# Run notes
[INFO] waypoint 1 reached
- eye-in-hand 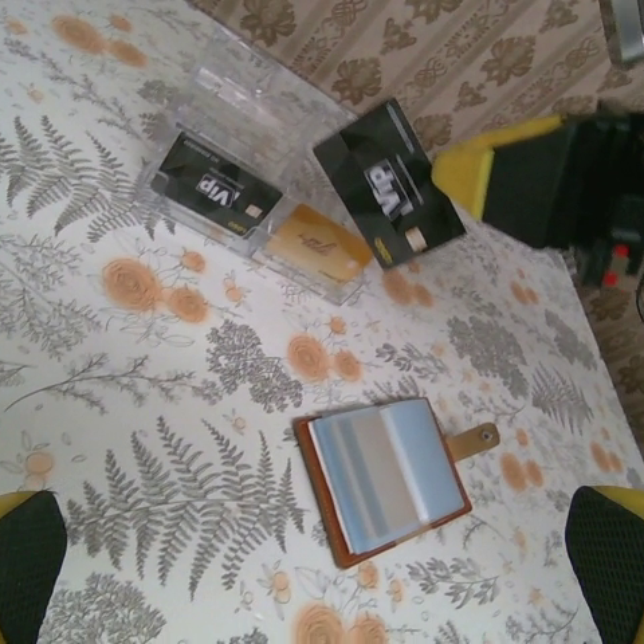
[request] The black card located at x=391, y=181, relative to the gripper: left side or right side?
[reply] Right
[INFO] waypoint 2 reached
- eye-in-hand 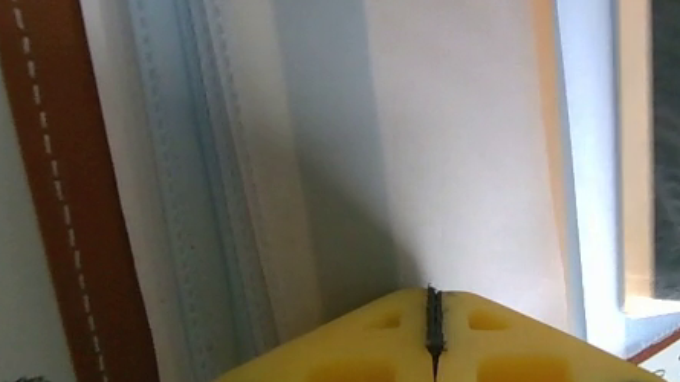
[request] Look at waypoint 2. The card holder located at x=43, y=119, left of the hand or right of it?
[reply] Left
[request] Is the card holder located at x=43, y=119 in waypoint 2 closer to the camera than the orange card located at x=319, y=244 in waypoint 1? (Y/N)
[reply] Y
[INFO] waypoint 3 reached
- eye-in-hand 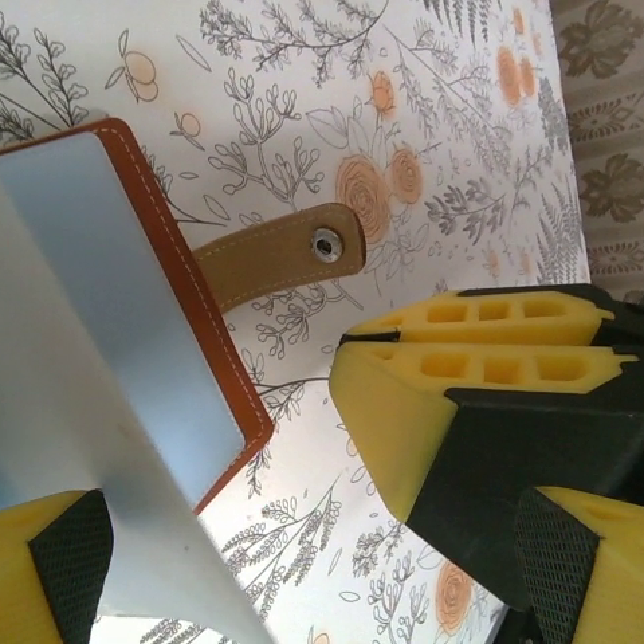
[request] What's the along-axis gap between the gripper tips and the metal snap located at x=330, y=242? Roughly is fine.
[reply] Approximately 7 cm
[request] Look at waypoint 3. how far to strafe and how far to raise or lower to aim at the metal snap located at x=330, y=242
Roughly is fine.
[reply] 1 cm right, then 3 cm up
